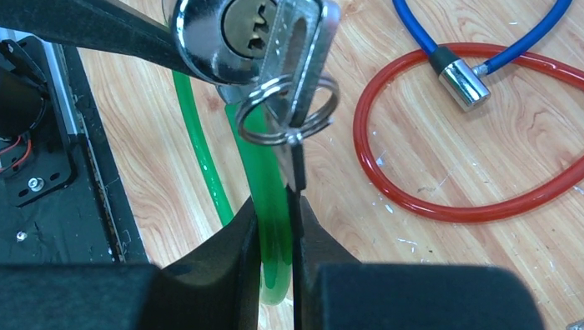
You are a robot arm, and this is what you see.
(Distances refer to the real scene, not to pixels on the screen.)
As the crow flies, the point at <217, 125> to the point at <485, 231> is 25.7cm.
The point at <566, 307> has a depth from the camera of 26.7cm.
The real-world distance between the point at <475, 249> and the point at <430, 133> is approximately 10.4cm.
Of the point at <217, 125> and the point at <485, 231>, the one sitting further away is the point at <217, 125>.
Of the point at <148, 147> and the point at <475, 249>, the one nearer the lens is the point at <475, 249>.
